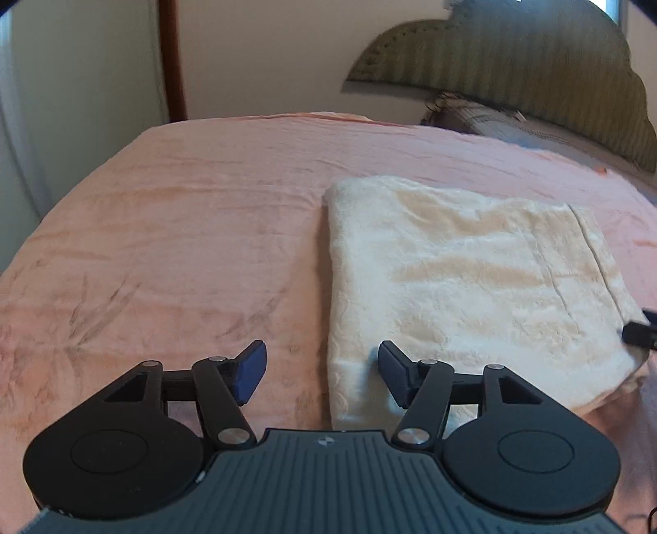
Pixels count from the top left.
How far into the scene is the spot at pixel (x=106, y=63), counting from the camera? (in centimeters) approximately 61.9 centimeters
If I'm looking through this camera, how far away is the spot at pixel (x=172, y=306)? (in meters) approximately 0.195 meters
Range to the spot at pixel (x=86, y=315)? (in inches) approximately 7.0 inches
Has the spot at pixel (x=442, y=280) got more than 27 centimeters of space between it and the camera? nope
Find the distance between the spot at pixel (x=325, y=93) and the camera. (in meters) approximately 1.128 meters
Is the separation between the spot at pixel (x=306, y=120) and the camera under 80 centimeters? yep
